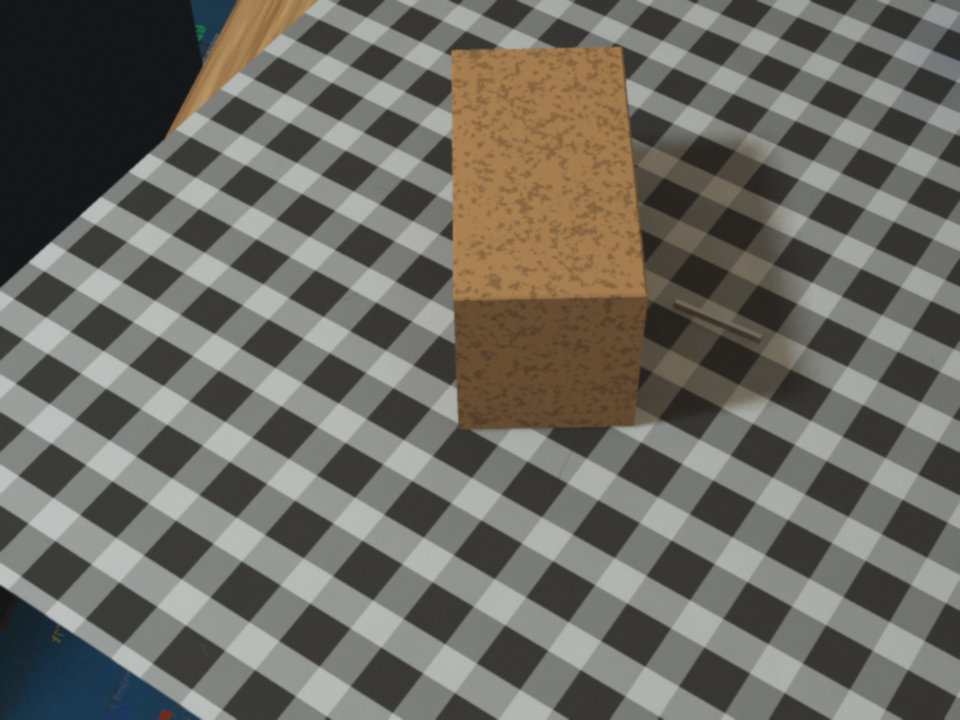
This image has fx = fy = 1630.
How far is the box at pixel x=545, y=240 from me, looking through this camera? No need to be exact.
22 inches

Looking at this photo, what's the depth of pixel x=776, y=275? No need to be exact.
25 inches

Does the camera see pixel x=516, y=239 from a shorter distance than pixel x=653, y=270? Return a boolean.
True

Let me know the depth of pixel x=886, y=294. No need to be exact.
25 inches

From the viewpoint of this shot, is pixel x=235, y=533 under 30 inches away? Return a boolean.
True

Estimate the true distance between pixel x=886, y=294 and the box at pixel x=545, y=240. No need to be exact.
6 inches

Estimate how far from the lens pixel x=347, y=703 is. No need to be exact.
21 inches

